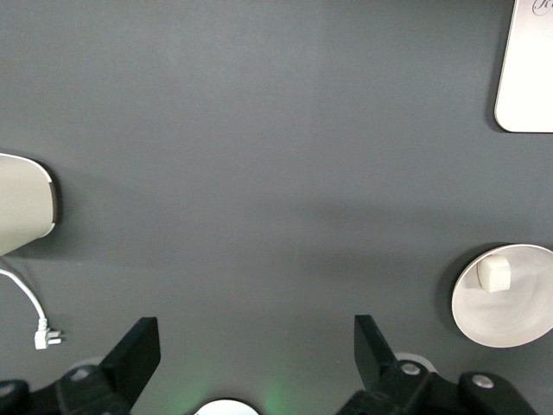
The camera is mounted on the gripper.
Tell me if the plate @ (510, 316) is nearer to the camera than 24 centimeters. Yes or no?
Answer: No.
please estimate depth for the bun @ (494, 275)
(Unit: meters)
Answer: The bun @ (494, 275) sits about 0.567 meters away.
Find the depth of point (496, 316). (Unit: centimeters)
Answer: I'd say 60.2 centimeters.
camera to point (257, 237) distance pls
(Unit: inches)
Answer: Its depth is about 22.4 inches.
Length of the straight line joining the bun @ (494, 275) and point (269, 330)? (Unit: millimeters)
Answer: Approximately 407 millimeters.
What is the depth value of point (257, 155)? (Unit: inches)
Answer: 20.9 inches from the camera.
